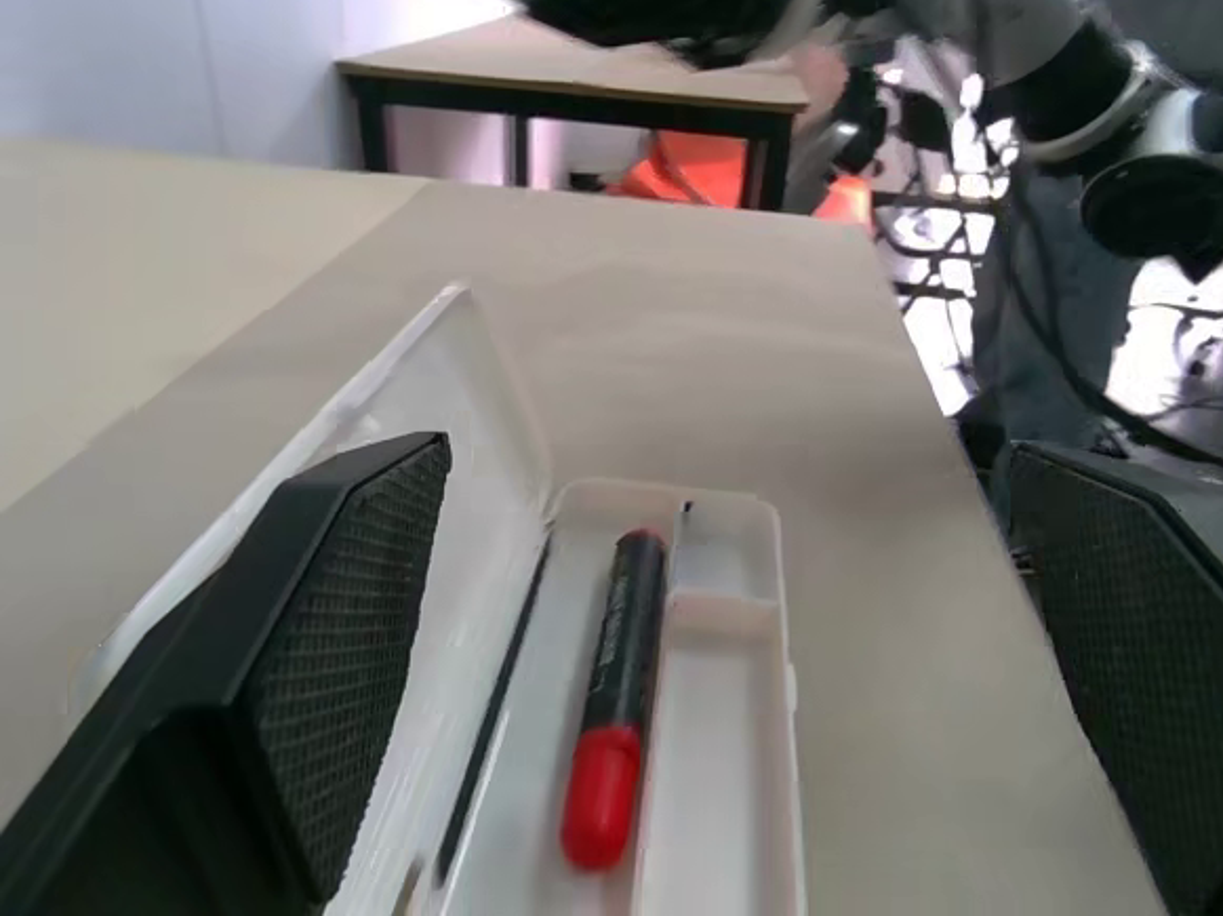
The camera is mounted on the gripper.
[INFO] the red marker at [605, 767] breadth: 1.6 centimeters
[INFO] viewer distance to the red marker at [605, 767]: 20.6 centimeters
